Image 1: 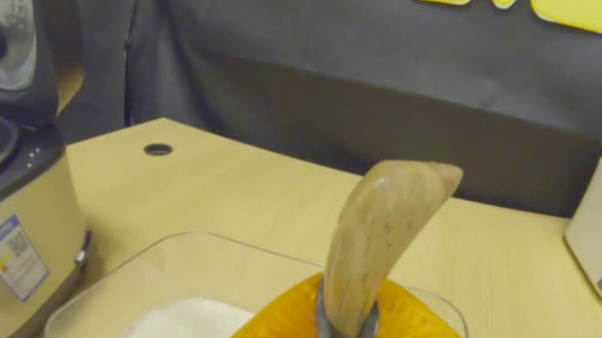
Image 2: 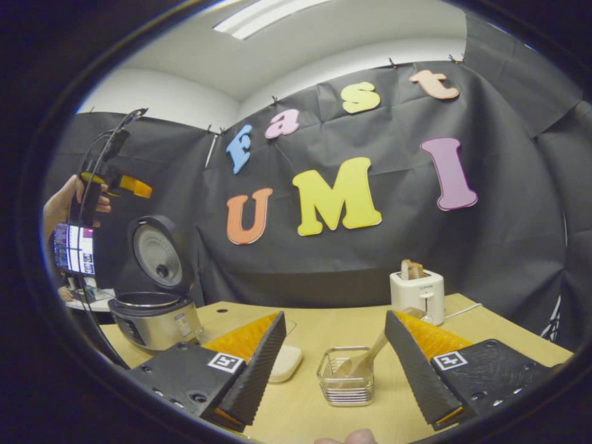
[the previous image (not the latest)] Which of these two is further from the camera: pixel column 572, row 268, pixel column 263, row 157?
pixel column 263, row 157

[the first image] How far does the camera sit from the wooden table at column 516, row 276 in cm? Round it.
about 33 cm

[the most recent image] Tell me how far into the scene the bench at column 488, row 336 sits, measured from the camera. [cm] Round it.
about 22 cm

